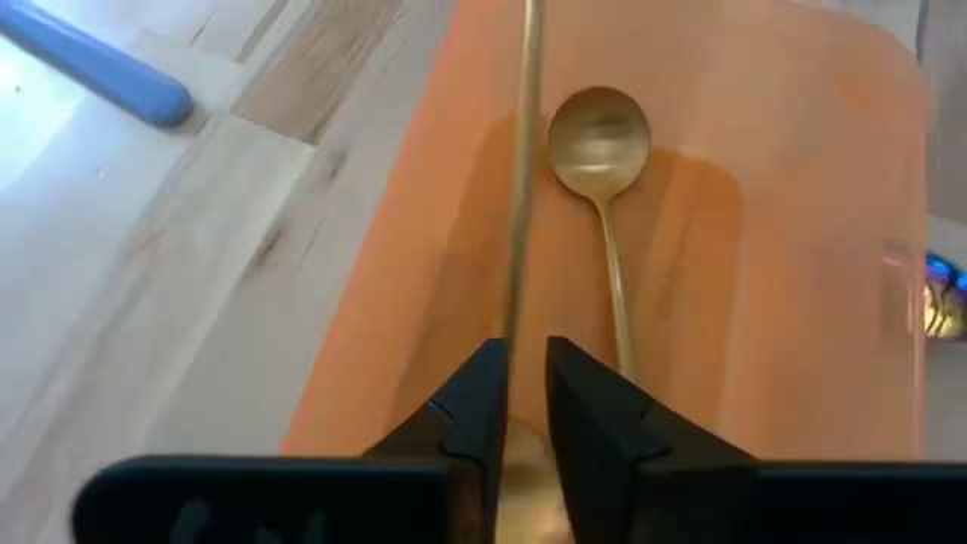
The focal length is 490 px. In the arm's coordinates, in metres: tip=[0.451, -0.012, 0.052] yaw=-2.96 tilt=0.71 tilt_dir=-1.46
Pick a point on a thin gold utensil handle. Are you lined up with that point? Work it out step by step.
Thin gold utensil handle: pixel (523, 166)
Spot straight below the gripper: (508, 392)
Error right in the picture ~ 0.007 m
Error up in the picture ~ 0.081 m
Picture right, in the arm's axes = (cos(yaw), sin(yaw)) = (cos(-2.96), sin(-2.96)) = (-0.984, -0.181)
Picture up, in the arm's axes = (-sin(yaw), cos(yaw)) = (0.181, -0.984)
Move = error right * picture right + error up * picture up = 0.007 * (-0.984, -0.181) + 0.081 * (0.181, -0.984) = (0.008, -0.081) m
New position = tip + move = (0.451, -0.012) + (0.008, -0.081) = (0.459, -0.093) m
Length of the move = sqrt(0.008**2 + (-0.081)**2) = 0.081 m
Lined up (within 0.02 m)? 0.081 >= 0.02, so no
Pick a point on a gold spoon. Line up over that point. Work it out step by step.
Gold spoon: pixel (600, 151)
Spot straight below the gripper: (508, 392)
Error right in the picture ~ 0.033 m
Error up in the picture ~ 0.082 m
Picture right, in the arm's axes = (cos(yaw), sin(yaw)) = (cos(-2.96), sin(-2.96)) = (-0.984, -0.181)
Picture up, in the arm's axes = (-sin(yaw), cos(yaw)) = (0.181, -0.984)
Move = error right * picture right + error up * picture up = 0.033 * (-0.984, -0.181) + 0.082 * (0.181, -0.984) = (-0.018, -0.087) m
New position = tip + move = (0.451, -0.012) + (-0.018, -0.087) = (0.433, -0.099) m
Length of the move = sqrt((-0.018)**2 + (-0.087)**2) = 0.089 m
Lined up to begin with (within 0.02 m)? 0.089 >= 0.02, so no
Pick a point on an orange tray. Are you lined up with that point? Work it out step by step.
Orange tray: pixel (786, 227)
Spot straight below the gripper: (508, 392)
Error right in the picture ~ 0.106 m
Error up in the picture ~ 0.060 m
Picture right, in the arm's axes = (cos(yaw), sin(yaw)) = (cos(-2.96), sin(-2.96)) = (-0.984, -0.181)
Picture up, in the arm's axes = (-sin(yaw), cos(yaw)) = (0.181, -0.984)
Move = error right * picture right + error up * picture up = 0.106 * (-0.984, -0.181) + 0.060 * (0.181, -0.984) = (-0.093, -0.078) m
New position = tip + move = (0.451, -0.012) + (-0.093, -0.078) = (0.358, -0.090) m
Length of the move = sqrt((-0.093)**2 + (-0.078)**2) = 0.121 m
Lined up (within 0.02 m)? 0.121 >= 0.02, so no
